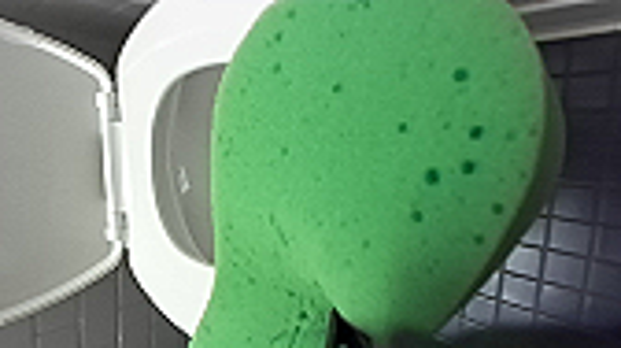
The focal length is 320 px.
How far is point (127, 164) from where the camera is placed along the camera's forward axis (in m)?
0.450

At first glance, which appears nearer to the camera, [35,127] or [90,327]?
[35,127]

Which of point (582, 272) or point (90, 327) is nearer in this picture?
point (582, 272)

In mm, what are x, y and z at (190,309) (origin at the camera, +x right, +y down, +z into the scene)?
(-133, 158, 386)

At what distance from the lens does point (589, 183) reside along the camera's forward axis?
18.02 inches

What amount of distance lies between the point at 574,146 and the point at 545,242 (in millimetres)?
149

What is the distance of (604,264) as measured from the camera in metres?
0.451

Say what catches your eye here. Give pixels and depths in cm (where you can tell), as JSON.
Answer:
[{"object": "white toilet", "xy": [168, 101], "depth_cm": 41.7}, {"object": "raised lid", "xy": [46, 168], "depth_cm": 42.8}, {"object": "bright green sponge", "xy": [389, 157]}]

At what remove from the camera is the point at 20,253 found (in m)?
0.408

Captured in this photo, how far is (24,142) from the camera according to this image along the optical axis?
414mm

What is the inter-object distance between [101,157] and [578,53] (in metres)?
0.698

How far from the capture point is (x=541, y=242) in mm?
494

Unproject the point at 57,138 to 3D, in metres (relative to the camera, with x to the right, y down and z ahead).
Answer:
(-0.330, -0.051, 0.433)

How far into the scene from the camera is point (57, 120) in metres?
0.431

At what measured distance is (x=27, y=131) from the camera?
0.416 metres

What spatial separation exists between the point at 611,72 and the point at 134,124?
65.2cm

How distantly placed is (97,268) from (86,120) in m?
0.208
